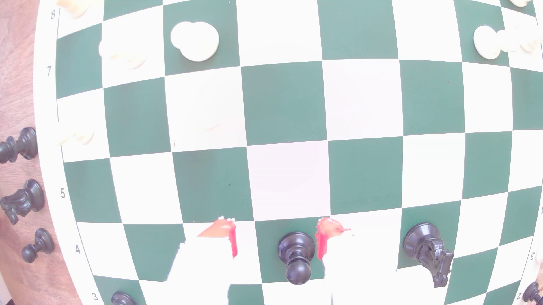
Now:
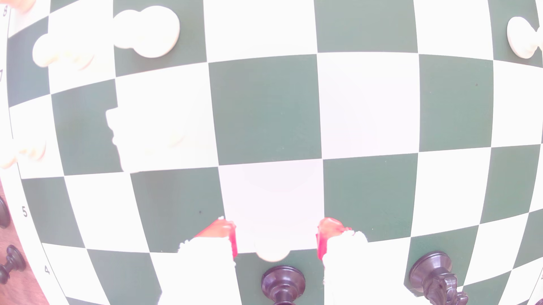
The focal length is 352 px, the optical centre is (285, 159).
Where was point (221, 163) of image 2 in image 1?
[248, 143]
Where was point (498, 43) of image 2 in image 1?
[466, 47]
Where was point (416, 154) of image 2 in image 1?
[401, 137]
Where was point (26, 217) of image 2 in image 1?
[63, 198]
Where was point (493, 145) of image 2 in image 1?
[466, 131]
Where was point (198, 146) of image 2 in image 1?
[231, 131]
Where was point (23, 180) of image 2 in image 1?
[65, 164]
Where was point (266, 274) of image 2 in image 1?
[281, 240]
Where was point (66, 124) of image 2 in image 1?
[116, 113]
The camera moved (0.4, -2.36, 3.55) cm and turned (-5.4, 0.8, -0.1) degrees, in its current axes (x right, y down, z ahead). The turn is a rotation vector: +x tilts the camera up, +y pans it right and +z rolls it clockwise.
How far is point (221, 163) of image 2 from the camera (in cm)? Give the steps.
In image 1: (248, 143)
Lens distortion: small
Corrected for the turn = (248, 143) rotated by (5.4, -0.8, 0.1) degrees = (243, 109)
Shift in y = 109 - 163 = -54 px
Pixels from centre = 109 - 159 = -50 px
Depth = (focal length · move down - pixels from centre · move ahead) / shift = (352 · (-2.36) - (-50) · 3.55) / (-54) = (-830.72 - (-177.5)) / (-54) = -653.22 / (-54) = 12.1 cm
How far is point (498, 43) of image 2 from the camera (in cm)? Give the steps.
In image 1: (466, 47)
Lens distortion: too large to triangulate
Estimated depth ≈ 11.1 cm
